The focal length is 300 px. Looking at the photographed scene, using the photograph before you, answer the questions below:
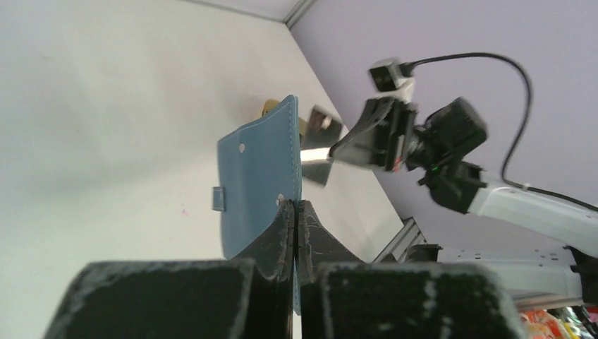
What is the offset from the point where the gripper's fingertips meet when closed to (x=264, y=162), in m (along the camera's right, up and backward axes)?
(-0.019, 0.023, -0.024)

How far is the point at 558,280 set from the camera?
17.41 inches

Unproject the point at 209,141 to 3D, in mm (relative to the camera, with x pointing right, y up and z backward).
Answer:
(-160, 51, -529)

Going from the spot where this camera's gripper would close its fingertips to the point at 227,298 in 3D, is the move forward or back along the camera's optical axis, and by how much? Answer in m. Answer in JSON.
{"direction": "back", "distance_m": 0.117}

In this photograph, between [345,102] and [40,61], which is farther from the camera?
[345,102]

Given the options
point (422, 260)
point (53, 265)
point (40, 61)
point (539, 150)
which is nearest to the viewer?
point (53, 265)

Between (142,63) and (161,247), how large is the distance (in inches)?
12.38

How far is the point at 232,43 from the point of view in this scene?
0.706 m

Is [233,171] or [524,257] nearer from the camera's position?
[233,171]

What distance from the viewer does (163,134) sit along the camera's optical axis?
0.474 metres

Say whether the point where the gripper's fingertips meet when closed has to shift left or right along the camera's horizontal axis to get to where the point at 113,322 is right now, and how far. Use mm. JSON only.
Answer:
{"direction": "left", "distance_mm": 17}

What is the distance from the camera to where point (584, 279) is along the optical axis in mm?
423

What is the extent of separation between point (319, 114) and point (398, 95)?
137mm

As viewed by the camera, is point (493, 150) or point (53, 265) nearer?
point (53, 265)

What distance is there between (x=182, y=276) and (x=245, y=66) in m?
0.725

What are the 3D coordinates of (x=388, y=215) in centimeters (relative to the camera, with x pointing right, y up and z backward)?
(24.0, -12.0, -82.8)

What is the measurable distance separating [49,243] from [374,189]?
27.69 inches

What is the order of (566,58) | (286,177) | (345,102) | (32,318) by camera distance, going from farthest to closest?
(345,102)
(566,58)
(32,318)
(286,177)

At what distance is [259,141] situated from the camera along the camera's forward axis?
0.178 metres

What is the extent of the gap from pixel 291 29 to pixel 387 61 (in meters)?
0.658

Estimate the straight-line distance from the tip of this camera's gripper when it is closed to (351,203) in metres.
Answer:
0.603

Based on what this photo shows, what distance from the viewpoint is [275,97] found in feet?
2.360

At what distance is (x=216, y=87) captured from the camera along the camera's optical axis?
60.2cm

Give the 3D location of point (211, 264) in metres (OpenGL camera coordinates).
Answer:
(-0.010, -0.011, -0.034)

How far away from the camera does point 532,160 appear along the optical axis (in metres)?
0.702

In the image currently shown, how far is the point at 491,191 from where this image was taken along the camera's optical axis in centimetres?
43.0

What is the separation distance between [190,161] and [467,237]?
0.749 m
